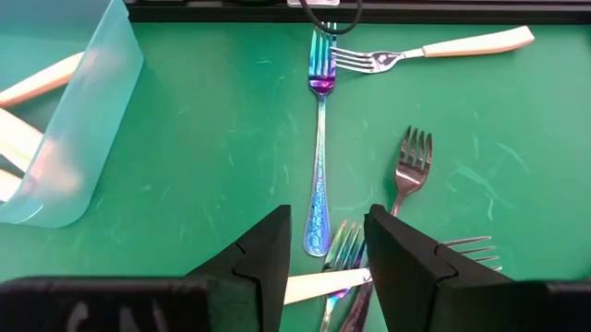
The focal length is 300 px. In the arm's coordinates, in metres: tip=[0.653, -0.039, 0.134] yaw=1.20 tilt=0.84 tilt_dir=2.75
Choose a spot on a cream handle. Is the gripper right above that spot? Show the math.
Cream handle: at (318, 286)
Where the gripper would land: (310, 269)
Offset right in the picture: about 0.006 m
Offset up in the picture: about -0.012 m
Picture right, in the arm's axes = (cos(yaw), sin(yaw)) = (cos(1.20), sin(1.20)) = (0.362, 0.932)
Picture up, in the arm's axes = (-sin(yaw), cos(yaw)) = (-0.932, 0.362)
Move = offset right * picture right + offset up * picture up = 0.006 * (0.362, 0.932) + (-0.012) * (-0.932, 0.362) = (0.013, 0.001) m
Target = tip + move = (0.653, -0.039) + (0.013, 0.001) = (0.666, -0.038) m
Distance to move = sqrt(0.013^2 + 0.001^2) = 0.013 m
Lined up (within 0.02 m)? 0.013 < 0.02, so yes
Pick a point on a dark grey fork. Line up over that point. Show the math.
Dark grey fork: at (412, 166)
Where the gripper would land: (310, 269)
Offset right in the picture: about 0.081 m
Offset up in the picture: about 0.076 m
Picture right, in the arm's axes = (cos(yaw), sin(yaw)) = (cos(1.20), sin(1.20)) = (0.362, 0.932)
Picture up, in the arm's axes = (-sin(yaw), cos(yaw)) = (-0.932, 0.362)
Move = offset right * picture right + offset up * picture up = 0.081 * (0.362, 0.932) + 0.076 * (-0.932, 0.362) = (-0.042, 0.103) m
Target = tip + move = (0.653, -0.039) + (-0.042, 0.103) = (0.611, 0.064) m
Distance to move = sqrt((-0.042)^2 + 0.103^2) = 0.111 m
Already lined up (within 0.02 m)? 0.111 >= 0.02, so no
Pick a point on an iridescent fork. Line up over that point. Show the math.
Iridescent fork: at (318, 158)
Where the gripper would land: (310, 269)
Offset right in the picture: about 0.008 m
Offset up in the picture: about 0.088 m
Picture right, in the arm's axes = (cos(yaw), sin(yaw)) = (cos(1.20), sin(1.20)) = (0.362, 0.932)
Picture up, in the arm's axes = (-sin(yaw), cos(yaw)) = (-0.932, 0.362)
Move = offset right * picture right + offset up * picture up = 0.008 * (0.362, 0.932) + 0.088 * (-0.932, 0.362) = (-0.079, 0.039) m
Target = tip + move = (0.653, -0.039) + (-0.079, 0.039) = (0.574, 0.000) m
Distance to move = sqrt((-0.079)^2 + 0.039^2) = 0.088 m
Already lined up (within 0.02 m)? 0.088 >= 0.02, so no
